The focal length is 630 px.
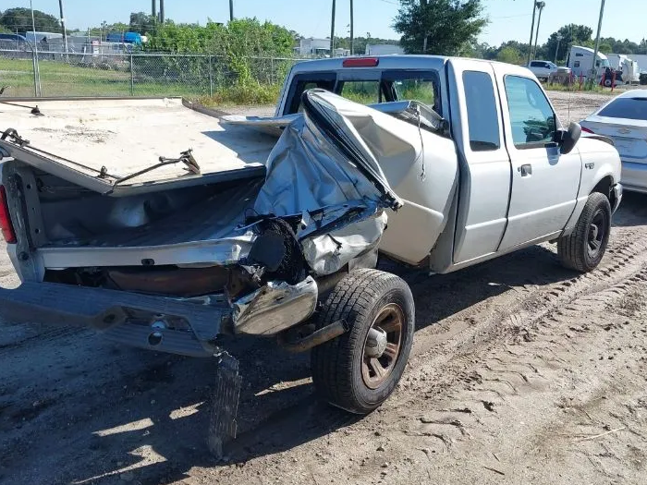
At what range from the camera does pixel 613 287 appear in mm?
6169

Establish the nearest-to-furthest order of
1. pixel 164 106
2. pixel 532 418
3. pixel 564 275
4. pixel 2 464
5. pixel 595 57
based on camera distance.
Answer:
1. pixel 2 464
2. pixel 532 418
3. pixel 164 106
4. pixel 564 275
5. pixel 595 57

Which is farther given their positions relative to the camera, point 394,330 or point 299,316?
point 394,330

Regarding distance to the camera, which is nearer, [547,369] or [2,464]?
[2,464]

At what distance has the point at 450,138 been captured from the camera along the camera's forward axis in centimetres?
438

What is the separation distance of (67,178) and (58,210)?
38.4 inches

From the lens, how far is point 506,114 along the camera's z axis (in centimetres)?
499

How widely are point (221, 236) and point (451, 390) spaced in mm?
1842

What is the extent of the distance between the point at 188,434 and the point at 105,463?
47cm

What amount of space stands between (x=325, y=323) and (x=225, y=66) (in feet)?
72.2

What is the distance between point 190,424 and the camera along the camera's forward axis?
3671mm

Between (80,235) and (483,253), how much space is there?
296 cm

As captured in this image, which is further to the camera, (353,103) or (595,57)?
(595,57)

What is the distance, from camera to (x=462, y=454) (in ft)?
11.5

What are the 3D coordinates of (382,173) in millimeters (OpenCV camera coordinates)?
(337, -399, 3609)

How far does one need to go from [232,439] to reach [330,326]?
0.84 metres

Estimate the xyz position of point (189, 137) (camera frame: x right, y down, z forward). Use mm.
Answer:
(-938, -735, 4363)

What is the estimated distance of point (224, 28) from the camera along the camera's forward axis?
26.1 meters

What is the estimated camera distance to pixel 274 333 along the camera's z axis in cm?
330

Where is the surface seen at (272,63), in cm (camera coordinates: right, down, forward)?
(-207, -724, 2522)

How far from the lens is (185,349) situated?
121 inches

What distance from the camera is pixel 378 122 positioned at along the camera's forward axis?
3710mm

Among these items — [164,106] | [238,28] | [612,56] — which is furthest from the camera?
[612,56]
